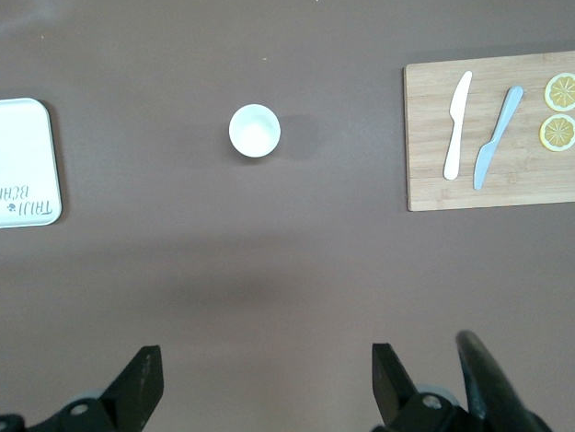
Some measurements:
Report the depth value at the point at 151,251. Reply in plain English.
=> The camera sees the point at 151,251 at a depth of 636 mm.
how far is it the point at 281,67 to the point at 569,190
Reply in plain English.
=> The 3D distance between the point at 281,67 and the point at 569,190 comes to 518 mm.
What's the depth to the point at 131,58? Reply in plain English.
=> The z-distance from the camera to the point at 131,58 is 605 mm.
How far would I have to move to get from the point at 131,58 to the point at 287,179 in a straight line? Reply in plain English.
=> A string stretched from the point at 131,58 to the point at 287,179 would measure 335 mm.
